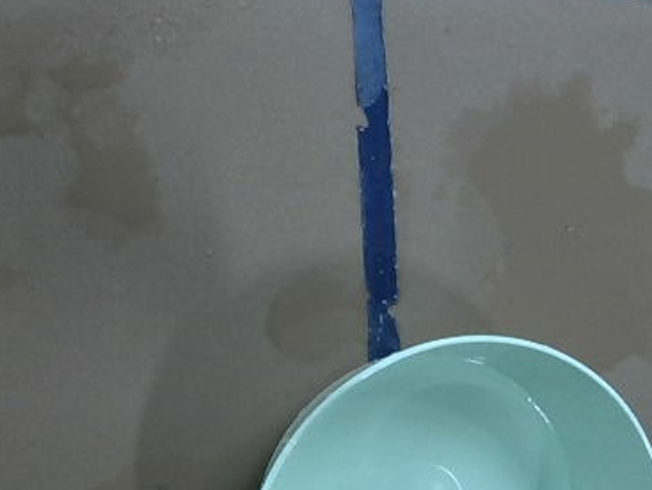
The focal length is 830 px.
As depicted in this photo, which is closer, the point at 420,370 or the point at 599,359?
the point at 420,370

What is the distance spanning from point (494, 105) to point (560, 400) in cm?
9.1

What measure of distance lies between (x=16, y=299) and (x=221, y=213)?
0.186 ft

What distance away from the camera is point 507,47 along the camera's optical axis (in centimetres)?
25.3

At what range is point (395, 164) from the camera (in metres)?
0.245

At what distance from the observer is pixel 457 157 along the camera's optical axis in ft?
0.819

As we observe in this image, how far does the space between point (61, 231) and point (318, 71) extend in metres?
0.083

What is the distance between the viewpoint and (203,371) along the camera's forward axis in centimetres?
23.3

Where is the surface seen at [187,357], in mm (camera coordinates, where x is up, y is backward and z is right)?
(-31, -232, -38)

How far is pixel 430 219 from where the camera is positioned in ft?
0.814

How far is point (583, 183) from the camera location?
0.260 m

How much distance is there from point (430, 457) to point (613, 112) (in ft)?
0.409

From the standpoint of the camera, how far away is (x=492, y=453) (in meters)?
0.245

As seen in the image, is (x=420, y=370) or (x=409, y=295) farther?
(x=409, y=295)

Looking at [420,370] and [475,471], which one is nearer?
[420,370]

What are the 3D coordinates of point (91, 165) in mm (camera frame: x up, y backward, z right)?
(21, -225, -62)

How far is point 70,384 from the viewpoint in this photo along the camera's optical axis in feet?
0.739

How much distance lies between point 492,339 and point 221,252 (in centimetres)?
8.0

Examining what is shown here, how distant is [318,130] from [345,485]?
0.336ft

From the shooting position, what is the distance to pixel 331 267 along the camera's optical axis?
24.1 centimetres

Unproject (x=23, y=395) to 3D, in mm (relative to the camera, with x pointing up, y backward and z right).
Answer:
(-39, -223, -78)
